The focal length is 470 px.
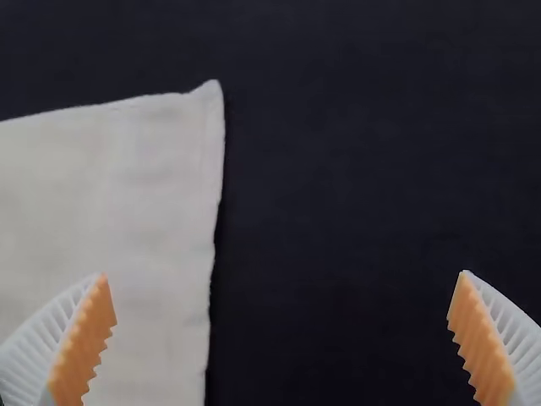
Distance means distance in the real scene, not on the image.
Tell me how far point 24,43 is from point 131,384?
37.5 cm

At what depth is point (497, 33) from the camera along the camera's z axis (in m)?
0.318

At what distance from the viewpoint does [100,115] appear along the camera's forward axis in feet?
1.006

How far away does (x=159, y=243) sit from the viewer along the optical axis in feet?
0.813

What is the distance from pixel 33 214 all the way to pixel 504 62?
0.356 metres

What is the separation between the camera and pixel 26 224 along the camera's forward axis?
265mm

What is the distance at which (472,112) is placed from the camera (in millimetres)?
275

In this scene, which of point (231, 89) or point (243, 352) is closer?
point (243, 352)

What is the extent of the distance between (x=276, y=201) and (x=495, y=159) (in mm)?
136

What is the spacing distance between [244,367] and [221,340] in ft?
0.060

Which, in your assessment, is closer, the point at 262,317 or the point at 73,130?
the point at 262,317

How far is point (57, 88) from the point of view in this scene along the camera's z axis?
1.103ft

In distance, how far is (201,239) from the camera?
0.246 m

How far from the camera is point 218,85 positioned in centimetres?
30.5

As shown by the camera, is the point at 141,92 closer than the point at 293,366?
No

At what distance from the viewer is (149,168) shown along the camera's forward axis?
0.275 meters

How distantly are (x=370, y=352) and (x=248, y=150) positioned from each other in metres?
0.138

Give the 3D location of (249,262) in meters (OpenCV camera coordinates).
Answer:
(-0.014, 0.025, 0.239)

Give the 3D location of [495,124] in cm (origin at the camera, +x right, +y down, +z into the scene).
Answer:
(14.3, -5.8, 26.8)

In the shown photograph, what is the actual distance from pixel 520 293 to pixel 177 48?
0.973 ft

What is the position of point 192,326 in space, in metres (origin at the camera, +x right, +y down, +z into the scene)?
(-0.042, 0.056, 0.222)
